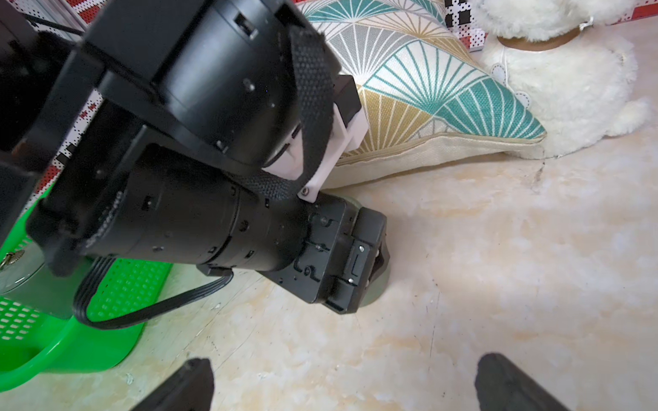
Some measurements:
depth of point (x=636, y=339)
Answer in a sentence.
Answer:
The depth is 20.2 cm.
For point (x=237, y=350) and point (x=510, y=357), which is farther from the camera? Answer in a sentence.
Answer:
Point (x=237, y=350) is further away.
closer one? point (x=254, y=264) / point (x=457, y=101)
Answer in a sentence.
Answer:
Point (x=254, y=264) is the nearer one.
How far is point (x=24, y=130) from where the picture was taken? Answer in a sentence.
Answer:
I'd estimate 9.0 cm.
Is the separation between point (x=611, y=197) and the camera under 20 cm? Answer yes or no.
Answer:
No
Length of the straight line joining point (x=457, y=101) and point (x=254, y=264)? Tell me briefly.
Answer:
About 21.9 cm, straight-line.
